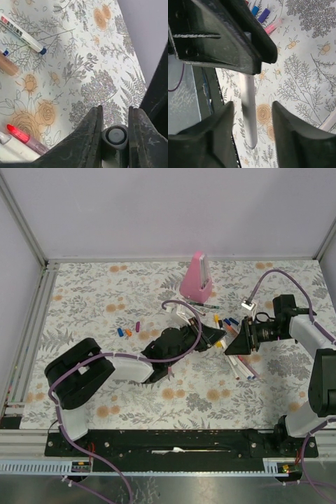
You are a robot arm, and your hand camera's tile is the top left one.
the spot at (24, 147) camera depth	28.9 centimetres
deeper object, the spot at (79, 56) vs the spot at (29, 13)	The spot at (79, 56)
depth reading for the spot at (43, 145)	32.9 centimetres
distance from camera to the spot at (43, 42)	37.5 centimetres
depth of the spot at (112, 49)	53.1 centimetres
the spot at (60, 124) distance to camera	36.0 centimetres
the spot at (43, 42)–the spot at (79, 56) distance	7.5 centimetres
